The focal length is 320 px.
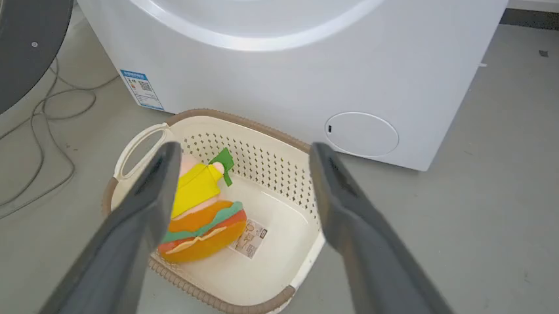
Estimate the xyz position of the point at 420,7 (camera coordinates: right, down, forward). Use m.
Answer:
(0.146, -0.156, 0.343)

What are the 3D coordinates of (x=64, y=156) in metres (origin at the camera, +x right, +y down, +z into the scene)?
(-0.492, 0.000, 0.685)

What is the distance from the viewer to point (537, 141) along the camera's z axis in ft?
2.03

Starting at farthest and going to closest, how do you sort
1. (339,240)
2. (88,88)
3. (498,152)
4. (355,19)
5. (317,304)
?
(88,88), (498,152), (317,304), (355,19), (339,240)

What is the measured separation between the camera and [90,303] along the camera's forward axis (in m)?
0.06

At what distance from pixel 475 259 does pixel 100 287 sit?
0.56 metres

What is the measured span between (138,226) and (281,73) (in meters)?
0.43

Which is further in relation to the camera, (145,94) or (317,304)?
(145,94)

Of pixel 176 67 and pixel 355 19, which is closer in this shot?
pixel 355 19

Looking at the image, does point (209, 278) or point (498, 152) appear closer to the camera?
point (209, 278)

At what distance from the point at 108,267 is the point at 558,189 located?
69.3cm

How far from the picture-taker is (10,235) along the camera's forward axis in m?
0.57

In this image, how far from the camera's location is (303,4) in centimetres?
39.9

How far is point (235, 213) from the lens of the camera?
488 millimetres

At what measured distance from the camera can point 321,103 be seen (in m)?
0.51

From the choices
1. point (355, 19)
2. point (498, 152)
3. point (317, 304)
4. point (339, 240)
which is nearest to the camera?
point (339, 240)

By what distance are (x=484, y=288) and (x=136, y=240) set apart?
0.54m

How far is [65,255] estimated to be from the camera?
21.29 inches

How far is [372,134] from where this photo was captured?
528 mm

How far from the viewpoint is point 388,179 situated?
1.939ft

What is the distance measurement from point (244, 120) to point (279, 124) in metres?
0.10

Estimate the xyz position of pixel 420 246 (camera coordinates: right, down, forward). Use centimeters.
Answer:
(20.9, 13.3, 52.2)

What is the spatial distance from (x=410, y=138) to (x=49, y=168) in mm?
725
